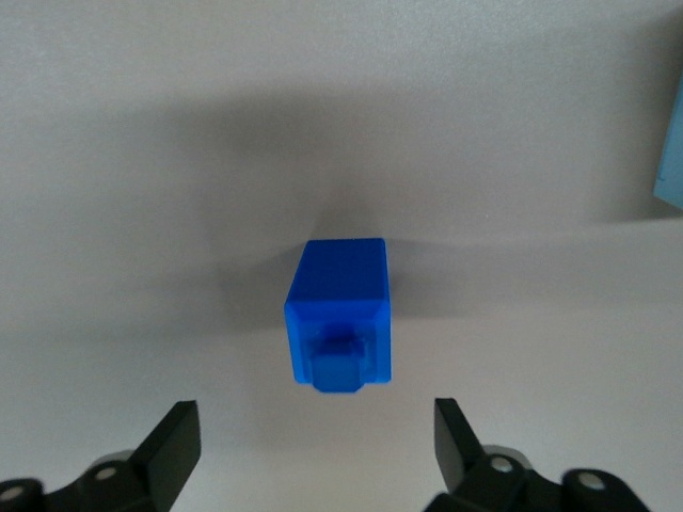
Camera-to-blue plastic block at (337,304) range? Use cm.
17.7 cm
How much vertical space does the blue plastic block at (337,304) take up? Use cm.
8.2 cm
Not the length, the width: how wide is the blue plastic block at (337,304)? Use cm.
4.5 cm
